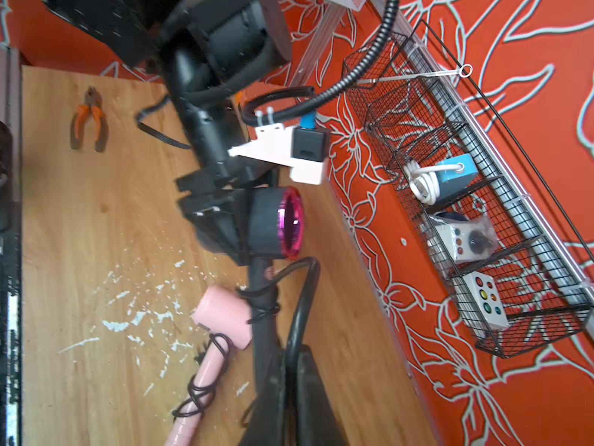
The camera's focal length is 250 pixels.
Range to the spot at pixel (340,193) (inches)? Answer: About 32.2 in
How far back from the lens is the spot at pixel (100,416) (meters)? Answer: About 0.371 m
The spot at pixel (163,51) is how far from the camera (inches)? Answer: About 8.6 in
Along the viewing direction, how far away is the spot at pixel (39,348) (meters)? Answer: About 0.369 m
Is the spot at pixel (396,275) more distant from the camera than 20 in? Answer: Yes
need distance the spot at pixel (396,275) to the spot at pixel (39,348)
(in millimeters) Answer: About 733 mm
